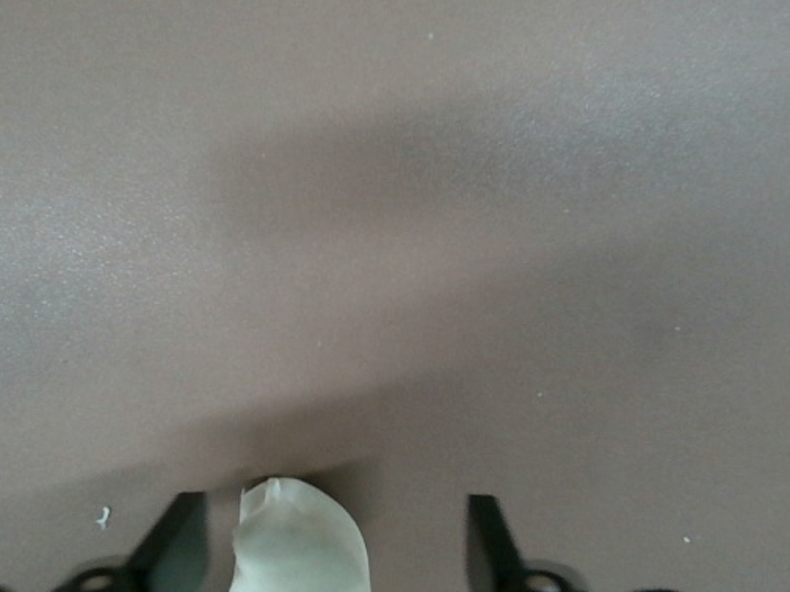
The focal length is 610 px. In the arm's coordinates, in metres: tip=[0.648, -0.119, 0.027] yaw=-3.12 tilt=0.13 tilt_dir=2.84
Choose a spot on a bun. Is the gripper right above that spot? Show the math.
Bun: at (293, 591)
Going straight down, the gripper lands at: (335, 543)
Error right in the picture ≈ -0.011 m
Error up in the picture ≈ -0.007 m
Picture right, in the arm's axes = (cos(yaw), sin(yaw)) = (cos(-3.12), sin(-3.12)) = (-1.000, -0.022)
Picture up, in the arm's axes = (-sin(yaw), cos(yaw)) = (0.022, -1.000)
Move = error right * picture right + error up * picture up = -0.011 * (-1.000, -0.022) + (-0.007) * (0.022, -1.000) = (0.011, 0.007) m
Goal = tip + move = (0.648, -0.119) + (0.011, 0.007) = (0.659, -0.112) m
Length of the move = sqrt(0.011^2 + 0.007^2) = 0.013 m
Lined up (within 0.02 m)? 0.013 < 0.02, so yes
